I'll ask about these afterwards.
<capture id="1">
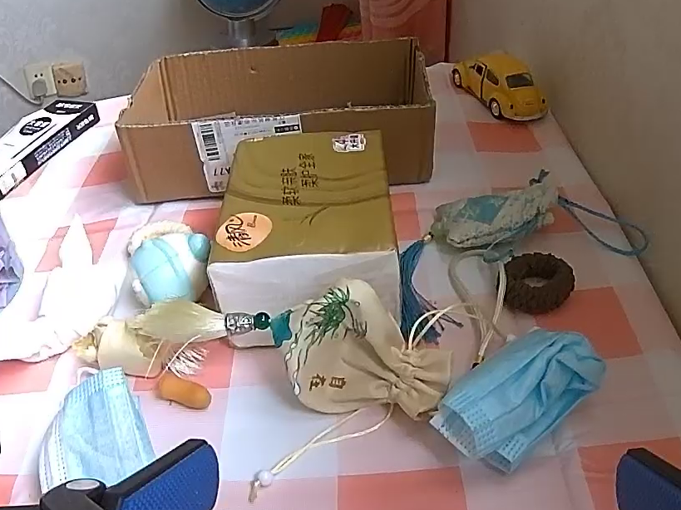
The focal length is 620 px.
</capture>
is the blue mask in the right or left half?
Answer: Right
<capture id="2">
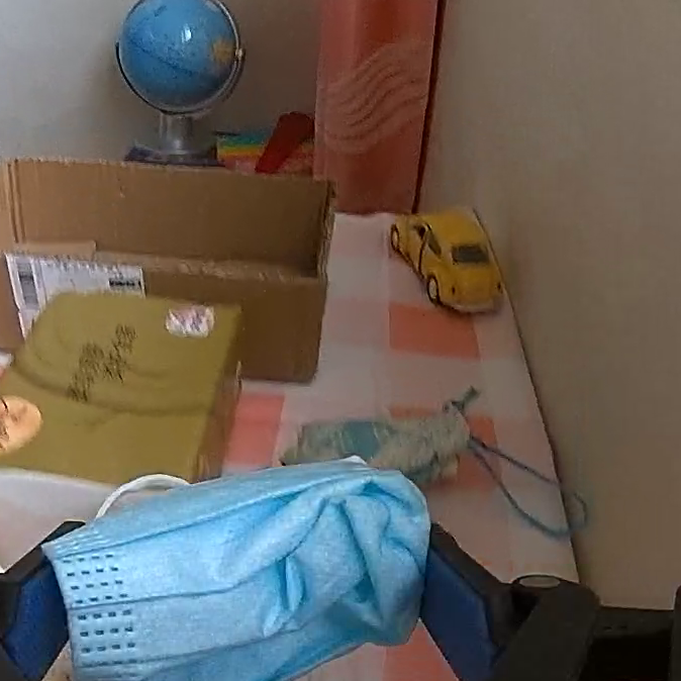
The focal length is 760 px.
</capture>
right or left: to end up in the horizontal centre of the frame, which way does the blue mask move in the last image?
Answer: Right
